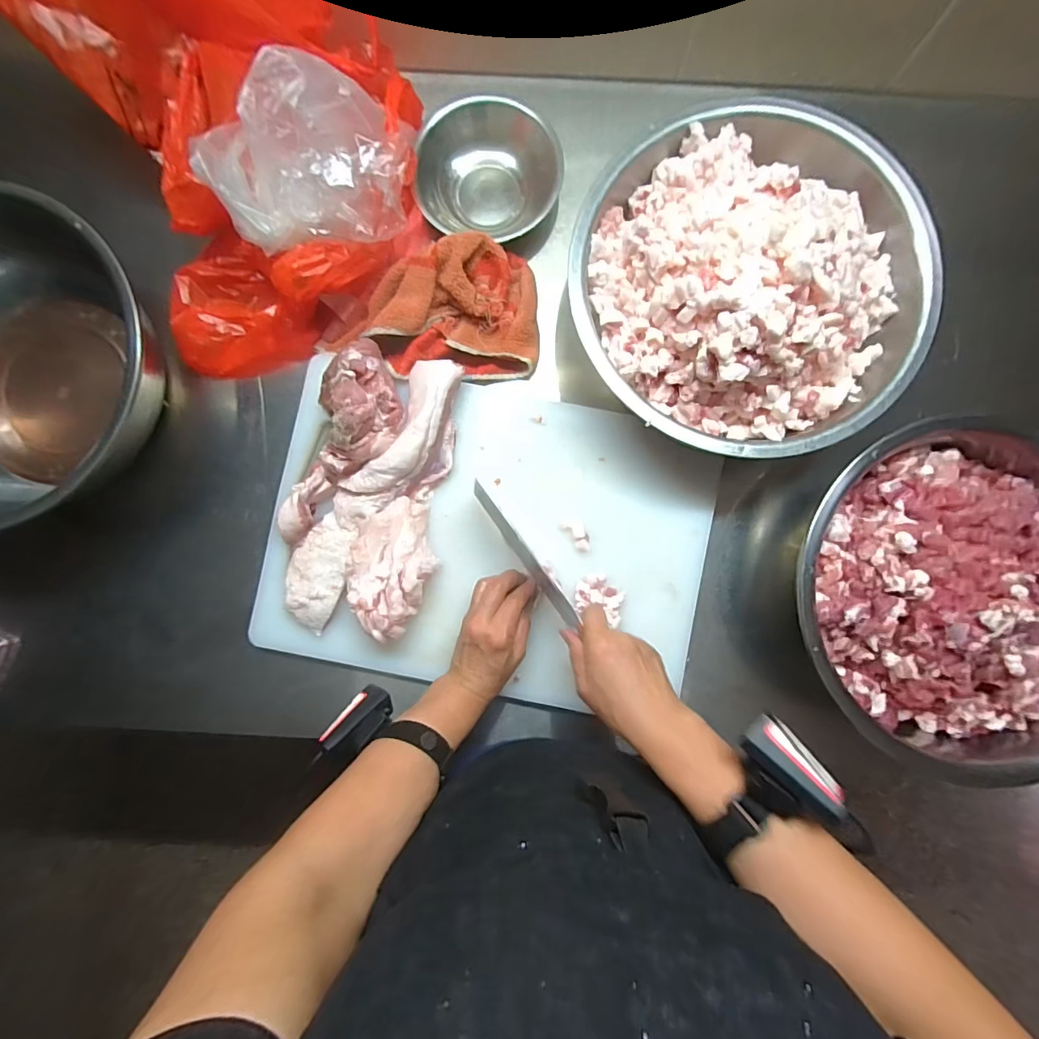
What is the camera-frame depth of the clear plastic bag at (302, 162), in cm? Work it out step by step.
Opposite edges: (189, 146), (413, 146)
True size parallel to the image plane: about 21.5 cm
Size in pixels = 413 - 189 = 224 px
Focal length: about 470 px
Distance = focal length * true size / size in pixels = 470 * 21.5 / 224 = 45.1 cm
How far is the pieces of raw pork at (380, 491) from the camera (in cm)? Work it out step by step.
Opposite edges: (365, 338), (319, 634)
True size parallel to the image plane: about 31.2 cm
Size in pixels = sqrt((365 - 319)^2 + (634 - 338)^2) = 300 px
Distance = focal length * true size / size in pixels = 470 * 31.2 / 300 = 48.9 cm
